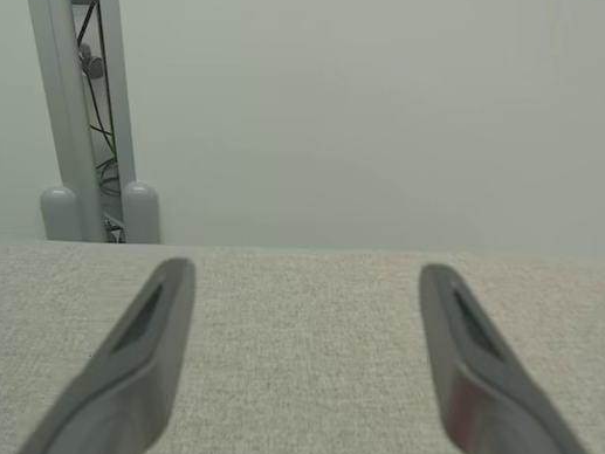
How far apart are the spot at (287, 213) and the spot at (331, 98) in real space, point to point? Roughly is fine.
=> Best guess: 14 centimetres.
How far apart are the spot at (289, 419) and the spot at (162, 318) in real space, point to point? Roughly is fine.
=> Best guess: 13 centimetres.
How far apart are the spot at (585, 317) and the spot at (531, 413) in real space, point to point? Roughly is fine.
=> Best guess: 24 centimetres.
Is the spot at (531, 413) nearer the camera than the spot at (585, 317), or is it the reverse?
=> It's the spot at (531, 413).
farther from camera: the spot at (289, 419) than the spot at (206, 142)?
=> no
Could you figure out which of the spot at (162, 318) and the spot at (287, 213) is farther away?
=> That would be the spot at (287, 213).
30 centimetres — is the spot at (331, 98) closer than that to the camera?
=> no
